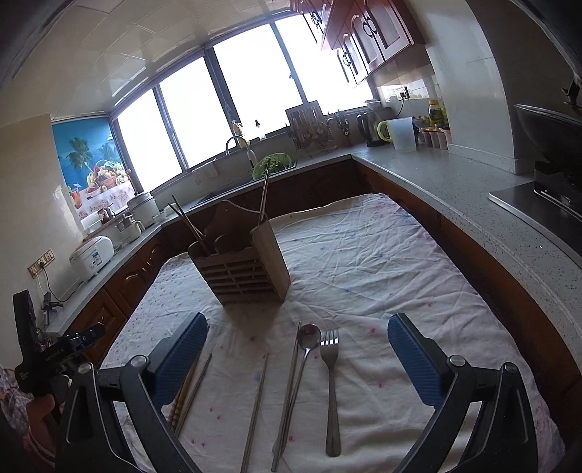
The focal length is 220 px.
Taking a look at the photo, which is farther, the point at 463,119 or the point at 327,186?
the point at 327,186

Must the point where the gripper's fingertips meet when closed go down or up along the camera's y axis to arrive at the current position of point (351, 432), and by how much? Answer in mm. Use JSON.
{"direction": "down", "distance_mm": 146}

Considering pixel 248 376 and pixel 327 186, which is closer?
pixel 248 376

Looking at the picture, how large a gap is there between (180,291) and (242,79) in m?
1.98

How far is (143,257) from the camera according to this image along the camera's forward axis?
123.3 cm

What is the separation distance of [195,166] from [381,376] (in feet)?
7.52

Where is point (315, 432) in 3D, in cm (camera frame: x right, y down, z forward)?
(2.0, 19.1, 17.6)

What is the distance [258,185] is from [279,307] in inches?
42.78

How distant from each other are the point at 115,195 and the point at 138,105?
1036mm

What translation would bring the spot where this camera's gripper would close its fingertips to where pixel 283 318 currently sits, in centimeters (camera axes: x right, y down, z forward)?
(-2.1, 7.4, 22.0)

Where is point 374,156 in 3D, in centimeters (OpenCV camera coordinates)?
(36.9, -43.6, 94.2)

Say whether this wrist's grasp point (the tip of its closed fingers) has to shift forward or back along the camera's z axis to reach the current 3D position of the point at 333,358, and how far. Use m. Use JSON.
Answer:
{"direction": "forward", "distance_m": 0.123}

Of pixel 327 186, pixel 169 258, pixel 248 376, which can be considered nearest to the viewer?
pixel 248 376

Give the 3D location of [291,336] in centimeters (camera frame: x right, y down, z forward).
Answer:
(-0.6, 12.6, 31.1)

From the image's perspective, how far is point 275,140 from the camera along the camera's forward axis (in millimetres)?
1689

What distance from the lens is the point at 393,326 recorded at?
0.10 metres

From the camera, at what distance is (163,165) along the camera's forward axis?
6.439 feet

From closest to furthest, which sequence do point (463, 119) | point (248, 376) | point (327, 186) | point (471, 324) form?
1. point (471, 324)
2. point (248, 376)
3. point (463, 119)
4. point (327, 186)

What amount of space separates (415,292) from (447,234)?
0.22 meters

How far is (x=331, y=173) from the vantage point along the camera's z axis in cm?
127.7

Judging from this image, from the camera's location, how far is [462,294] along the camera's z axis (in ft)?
0.80

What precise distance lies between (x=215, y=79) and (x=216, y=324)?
2193 millimetres

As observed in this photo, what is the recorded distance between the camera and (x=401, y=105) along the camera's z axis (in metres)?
1.27

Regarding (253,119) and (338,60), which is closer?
(338,60)

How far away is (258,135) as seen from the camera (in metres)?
1.74

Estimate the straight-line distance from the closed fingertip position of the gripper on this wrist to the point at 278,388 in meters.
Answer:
0.18

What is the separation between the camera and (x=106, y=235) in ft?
4.54
